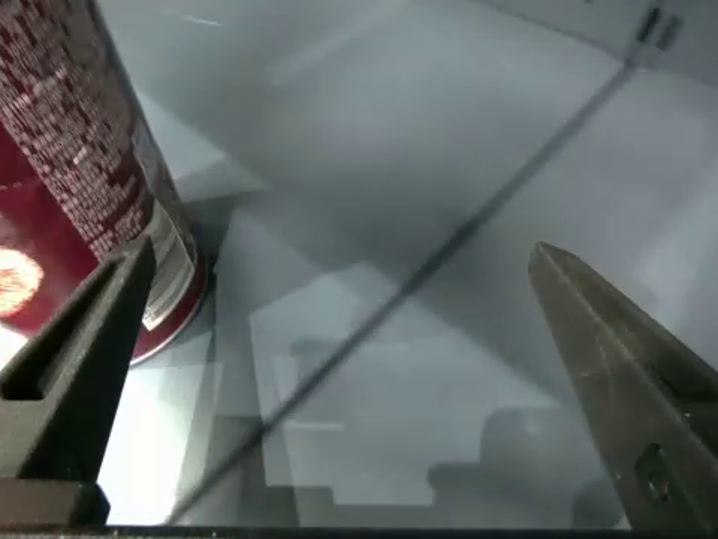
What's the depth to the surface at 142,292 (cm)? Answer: About 11 centimetres.
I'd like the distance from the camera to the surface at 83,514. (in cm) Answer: Its depth is about 6 centimetres.
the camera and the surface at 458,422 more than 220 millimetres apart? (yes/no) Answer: No
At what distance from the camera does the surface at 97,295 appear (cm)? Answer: 9 centimetres, roughly.
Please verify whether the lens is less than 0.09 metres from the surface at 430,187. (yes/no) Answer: No
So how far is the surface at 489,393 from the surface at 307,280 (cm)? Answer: Roughly 8 centimetres in a straight line.
